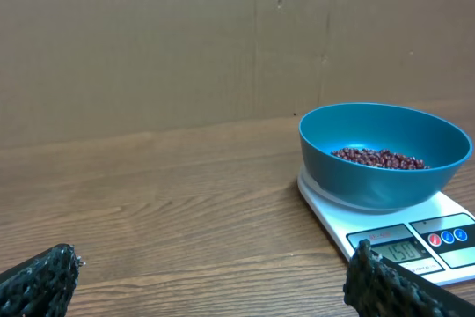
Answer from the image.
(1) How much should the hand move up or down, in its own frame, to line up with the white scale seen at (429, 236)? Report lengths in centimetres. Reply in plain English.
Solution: In the gripper's own frame, the vertical correction needed to align with the white scale seen at (429, 236) is 12 centimetres down.
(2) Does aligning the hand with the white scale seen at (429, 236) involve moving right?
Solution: Yep.
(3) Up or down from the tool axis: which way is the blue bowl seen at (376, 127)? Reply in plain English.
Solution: In the end effector's frame, the vertical direction toward the blue bowl seen at (376, 127) is down.
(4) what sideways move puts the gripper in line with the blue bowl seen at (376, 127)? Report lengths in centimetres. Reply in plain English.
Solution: Laterally, the blue bowl seen at (376, 127) lies away from the gripper tips by 22 centimetres to the right.
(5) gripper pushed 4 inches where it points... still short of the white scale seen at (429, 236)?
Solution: Yep.
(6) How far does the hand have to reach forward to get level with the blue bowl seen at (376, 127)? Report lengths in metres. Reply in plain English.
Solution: The blue bowl seen at (376, 127) lies ahead of the gripper tips, along the gripper axis, by 0.30 metres.
